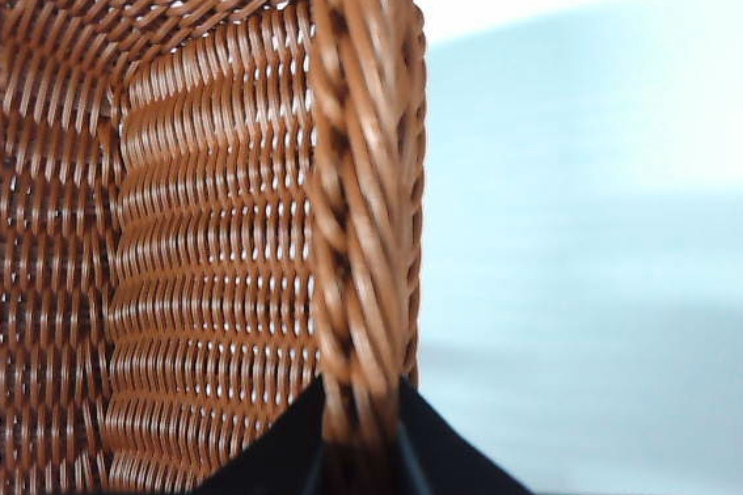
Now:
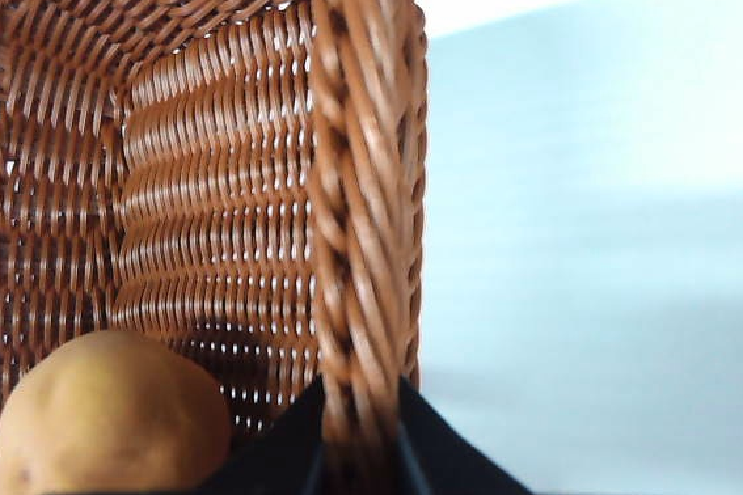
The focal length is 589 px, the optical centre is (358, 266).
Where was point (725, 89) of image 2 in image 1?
out of view
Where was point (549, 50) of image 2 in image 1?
[648, 7]
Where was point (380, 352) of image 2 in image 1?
moved
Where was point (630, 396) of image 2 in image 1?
[726, 381]
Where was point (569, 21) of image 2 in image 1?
out of view
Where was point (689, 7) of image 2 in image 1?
out of view
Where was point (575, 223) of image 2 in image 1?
[671, 194]
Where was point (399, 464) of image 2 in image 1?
on the gripper
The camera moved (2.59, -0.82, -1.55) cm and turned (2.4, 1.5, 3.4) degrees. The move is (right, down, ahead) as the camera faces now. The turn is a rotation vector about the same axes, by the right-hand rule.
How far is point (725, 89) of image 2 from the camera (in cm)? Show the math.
Match in image 1: out of view, so can't triangulate
Depth ~ 26.9 cm
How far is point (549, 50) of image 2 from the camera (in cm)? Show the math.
Match in image 1: (648, 7)
Lens distortion: small
Corrected for the turn = (648, 7) rotated by (-2.4, -1.5, -3.4) degrees = (610, 23)
Disparity in x = 610 - 549 = 61 px
Pixels from centre = 610 - 358 = 252 px
Depth = (focal length * move right - pixels from centre * move ahead) / disparity = (589 * 2.59 - 252 * (-1.55)) / 61 = (1525.51 - (-390.6)) / 61 = 1916.11 / 61 = 31.4 cm
